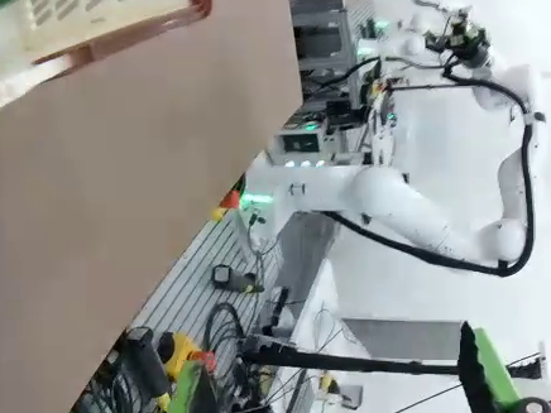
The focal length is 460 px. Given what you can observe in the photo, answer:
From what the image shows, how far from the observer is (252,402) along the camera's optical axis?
1.067 m

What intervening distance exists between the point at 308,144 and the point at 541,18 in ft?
8.061

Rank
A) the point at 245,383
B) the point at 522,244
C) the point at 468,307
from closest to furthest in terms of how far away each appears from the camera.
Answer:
the point at 522,244, the point at 245,383, the point at 468,307

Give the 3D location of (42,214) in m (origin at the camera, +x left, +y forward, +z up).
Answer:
(0.236, 0.424, -0.006)

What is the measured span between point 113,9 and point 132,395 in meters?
0.624

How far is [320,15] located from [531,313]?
2549 mm

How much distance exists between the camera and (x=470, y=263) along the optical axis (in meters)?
0.958

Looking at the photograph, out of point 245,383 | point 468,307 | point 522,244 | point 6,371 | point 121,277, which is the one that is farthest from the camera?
point 468,307

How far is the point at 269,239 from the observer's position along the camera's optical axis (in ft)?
4.034

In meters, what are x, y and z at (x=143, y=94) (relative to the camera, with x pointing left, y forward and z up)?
(0.174, 0.574, 0.147)

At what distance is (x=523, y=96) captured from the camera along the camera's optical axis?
97.6 cm

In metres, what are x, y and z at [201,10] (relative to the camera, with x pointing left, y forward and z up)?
(0.056, 0.314, 0.144)

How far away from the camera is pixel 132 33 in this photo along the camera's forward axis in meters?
0.247

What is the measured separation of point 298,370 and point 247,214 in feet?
1.589

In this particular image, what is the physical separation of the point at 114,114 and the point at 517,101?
2.992ft

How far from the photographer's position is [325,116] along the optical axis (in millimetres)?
2977

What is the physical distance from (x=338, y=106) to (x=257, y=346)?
1990 mm

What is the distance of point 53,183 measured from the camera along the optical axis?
43.9cm

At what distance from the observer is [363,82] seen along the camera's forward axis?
2617mm

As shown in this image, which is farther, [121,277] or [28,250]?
[121,277]

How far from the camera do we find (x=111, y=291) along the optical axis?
20.69 inches

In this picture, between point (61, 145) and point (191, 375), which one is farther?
point (61, 145)
